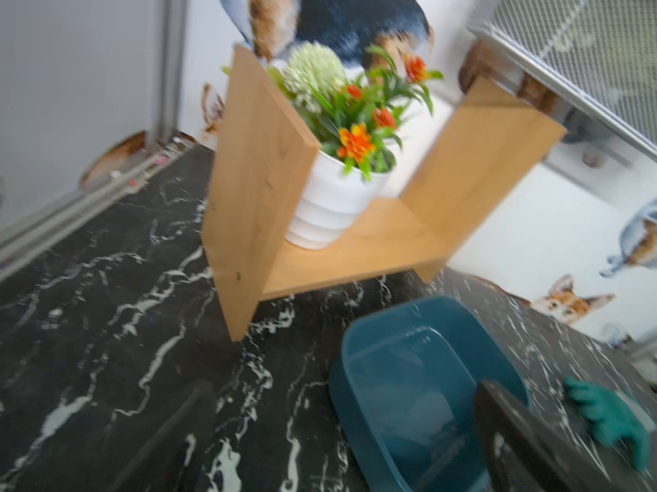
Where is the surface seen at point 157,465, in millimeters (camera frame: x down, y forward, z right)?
(50, 71, -41)

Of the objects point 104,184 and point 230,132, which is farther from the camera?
point 104,184

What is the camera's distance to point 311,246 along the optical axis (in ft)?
1.044

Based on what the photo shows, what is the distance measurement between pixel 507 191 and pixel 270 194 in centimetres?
35.8

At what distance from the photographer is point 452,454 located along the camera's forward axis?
299 mm

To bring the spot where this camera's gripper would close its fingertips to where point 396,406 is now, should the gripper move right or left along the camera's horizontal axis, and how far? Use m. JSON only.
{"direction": "right", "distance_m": 0.074}

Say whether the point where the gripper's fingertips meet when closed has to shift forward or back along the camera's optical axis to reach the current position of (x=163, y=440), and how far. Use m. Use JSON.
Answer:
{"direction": "back", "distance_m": 0.022}

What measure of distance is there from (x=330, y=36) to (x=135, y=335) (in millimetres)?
445

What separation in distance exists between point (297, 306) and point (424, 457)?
0.688 feet

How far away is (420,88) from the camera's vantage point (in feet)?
0.812

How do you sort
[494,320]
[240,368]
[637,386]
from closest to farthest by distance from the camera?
[240,368]
[494,320]
[637,386]

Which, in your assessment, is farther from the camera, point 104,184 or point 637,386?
point 637,386

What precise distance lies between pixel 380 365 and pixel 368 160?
0.236 meters

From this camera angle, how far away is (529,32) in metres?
0.279

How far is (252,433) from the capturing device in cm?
24.9

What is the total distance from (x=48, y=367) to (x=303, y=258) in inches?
8.61

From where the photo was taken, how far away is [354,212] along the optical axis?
28.8 centimetres

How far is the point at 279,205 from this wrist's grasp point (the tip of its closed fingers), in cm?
12.9

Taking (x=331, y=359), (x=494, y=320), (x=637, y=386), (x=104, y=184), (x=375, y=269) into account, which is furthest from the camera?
(x=637, y=386)

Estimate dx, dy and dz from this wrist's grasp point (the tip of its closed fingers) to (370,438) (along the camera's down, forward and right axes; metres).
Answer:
(0.101, 0.133, 0.029)

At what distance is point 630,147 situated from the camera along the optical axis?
0.430 metres

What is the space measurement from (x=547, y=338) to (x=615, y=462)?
0.664ft

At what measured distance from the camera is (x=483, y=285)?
589mm

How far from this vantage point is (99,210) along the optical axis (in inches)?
13.44

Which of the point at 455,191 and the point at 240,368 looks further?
the point at 455,191

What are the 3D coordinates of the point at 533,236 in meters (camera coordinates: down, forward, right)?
(-0.018, 0.547, 0.430)

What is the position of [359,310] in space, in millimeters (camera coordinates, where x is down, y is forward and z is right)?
(87, 400, 45)
